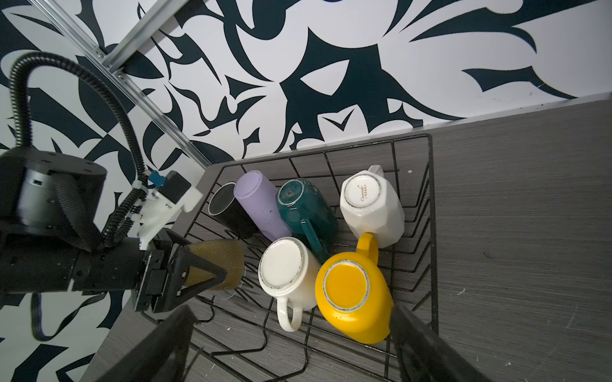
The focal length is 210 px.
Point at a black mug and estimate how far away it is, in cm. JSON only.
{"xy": [226, 210], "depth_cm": 42.3}
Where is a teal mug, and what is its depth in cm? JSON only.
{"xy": [307, 214], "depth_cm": 32.9}
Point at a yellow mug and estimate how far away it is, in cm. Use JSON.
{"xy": [351, 289], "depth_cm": 23.0}
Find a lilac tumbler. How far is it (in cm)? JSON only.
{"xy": [256, 191], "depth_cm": 35.9}
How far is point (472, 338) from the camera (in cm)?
25.4
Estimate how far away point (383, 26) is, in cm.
38.5
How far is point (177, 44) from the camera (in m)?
0.537
